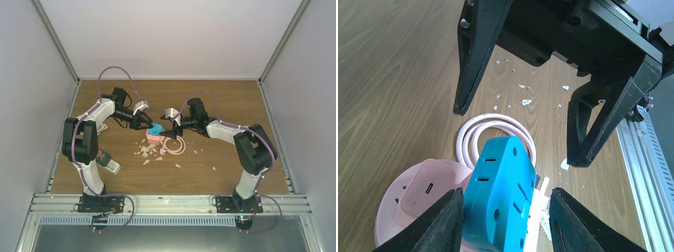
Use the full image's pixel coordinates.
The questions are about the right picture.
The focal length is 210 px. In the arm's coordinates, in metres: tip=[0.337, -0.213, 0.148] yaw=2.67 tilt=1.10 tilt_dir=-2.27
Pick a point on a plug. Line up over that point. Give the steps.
Plug: pixel (501, 194)
Spot straight below the gripper: (501, 205)
Offset right in the image ~ 0.000 m
Offset up in the image ~ 0.006 m
Image right, in the arm's axes = (cos(yaw), sin(yaw)) = (cos(2.67), sin(2.67)) = (-0.891, 0.454)
Image up, in the arm's axes = (-sin(yaw), cos(yaw)) = (-0.454, -0.891)
Move = offset right * image right + offset up * image up = 0.000 * (-0.891, 0.454) + 0.006 * (-0.454, -0.891) = (-0.003, -0.005) m
New position = tip + move = (0.337, -0.213) + (-0.003, -0.005) = (0.334, -0.218) m
Distance to move = sqrt((-0.003)**2 + (-0.005)**2) = 0.006 m
Lined up before moving (within 0.02 m)? 0.006 < 0.02, so yes
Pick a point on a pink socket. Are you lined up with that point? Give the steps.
Pink socket: pixel (417, 194)
Spot straight below the gripper: (501, 205)
Offset right in the image ~ -0.039 m
Offset up in the image ~ 0.016 m
Image right, in the arm's axes = (cos(yaw), sin(yaw)) = (cos(2.67), sin(2.67)) = (-0.891, 0.454)
Image up, in the arm's axes = (-sin(yaw), cos(yaw)) = (-0.454, -0.891)
Move = offset right * image right + offset up * image up = -0.039 * (-0.891, 0.454) + 0.016 * (-0.454, -0.891) = (0.027, -0.032) m
New position = tip + move = (0.337, -0.213) + (0.027, -0.032) = (0.364, -0.245) m
Distance to move = sqrt(0.027**2 + (-0.032)**2) = 0.042 m
Lined up (within 0.02 m)? 0.042 >= 0.02, so no
